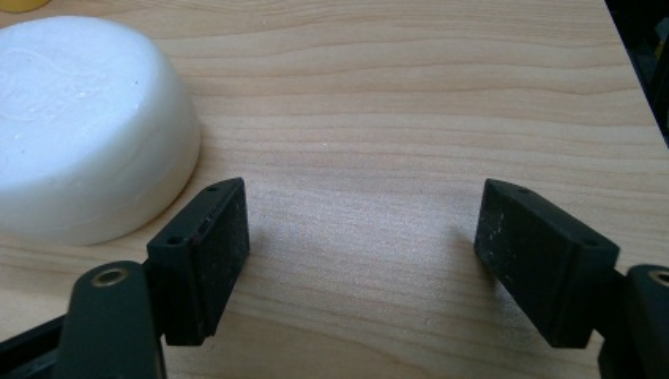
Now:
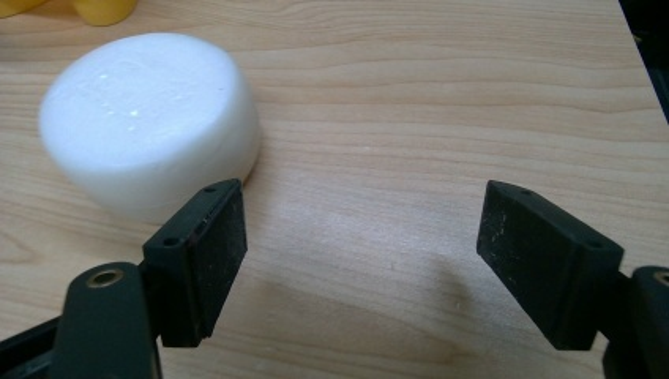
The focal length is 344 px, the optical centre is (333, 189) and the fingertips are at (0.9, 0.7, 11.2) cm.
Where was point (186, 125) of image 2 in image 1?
[90, 128]
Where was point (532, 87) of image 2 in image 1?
[505, 69]
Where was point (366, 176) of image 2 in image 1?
[324, 176]
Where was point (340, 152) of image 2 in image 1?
[294, 150]
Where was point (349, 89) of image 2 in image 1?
[304, 77]
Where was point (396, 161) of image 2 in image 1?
[357, 158]
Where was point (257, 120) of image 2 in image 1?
[196, 117]
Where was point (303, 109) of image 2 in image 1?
[253, 102]
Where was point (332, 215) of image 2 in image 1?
[284, 224]
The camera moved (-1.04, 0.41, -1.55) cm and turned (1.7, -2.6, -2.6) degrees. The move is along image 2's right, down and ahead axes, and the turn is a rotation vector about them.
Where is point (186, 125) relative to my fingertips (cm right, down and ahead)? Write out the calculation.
In image 1: (90, 128)
Lens distortion: small
Corrected for the turn = (90, 128) rotated by (-1.7, 2.6, 2.6) degrees = (116, 130)
Parallax in x = 116 − 186 = -70 px
Pixels from centre = 116 − 333 = -217 px
Depth = (focal length × move right − pixels from centre × move ahead) ÷ parallax = (344 × (-1.04) − (-217) × (-1.55)) ÷ (-70) = (-357.76 − 336.35) ÷ (-70) = -694.11 ÷ (-70) = 9.9 cm
Right of the camera = (x − centre x) × depth ÷ focal length = (186 − 333) × 9.9 ÷ 344 = -4.2 cm
Down from the camera = (y − centre y) × depth ÷ focal length = (125 − 189) × 9.9 ÷ 344 = -1.8 cm
From the fingertips = (right, down, depth) − fingertips = (-4.2, -1.8, 9.9) − (0.9, 0.7, 11.2) = (-5.1, -2.5, -1.3) cm
Between the fingers? no
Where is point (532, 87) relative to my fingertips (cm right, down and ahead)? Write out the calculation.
In image 1: (505, 69)
Lens distortion: small
Corrected for the turn = (505, 69) rotated by (-1.7, 2.6, 2.6) degrees = (528, 86)
Parallax in x = 528 − 532 = -4 px, too small to triangulate
Depth ≈ 15.5 cm
Right of the camera = (x − centre x) × depth ÷ focal length = (532 − 333) × 15.5 ÷ 344 = 9.0 cm
Down from the camera = (y − centre y) × depth ÷ focal length = (87 − 189) × 15.5 ÷ 344 = -4.6 cm
From the fingertips = (right, down, depth) − fingertips = (9.0, -4.6, 15.5) − (0.9, 0.7, 11.2) = (8.1, -5.3, 4.3) cm
Between the fingers? no
